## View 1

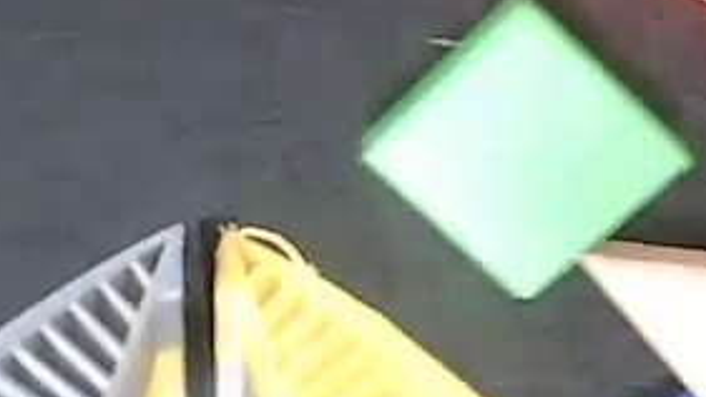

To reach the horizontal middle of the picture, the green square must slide left.
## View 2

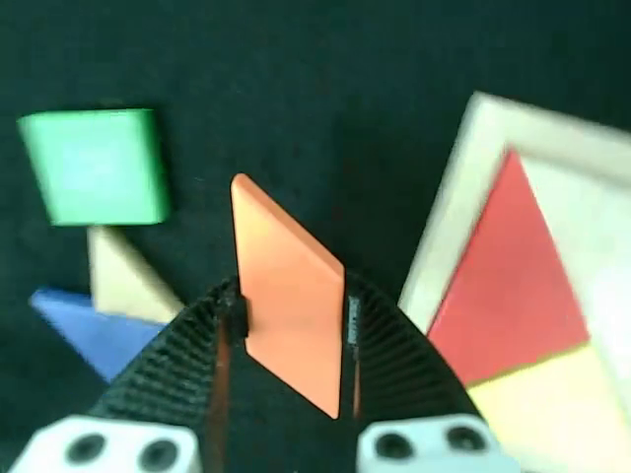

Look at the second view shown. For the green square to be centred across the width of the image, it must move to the right.
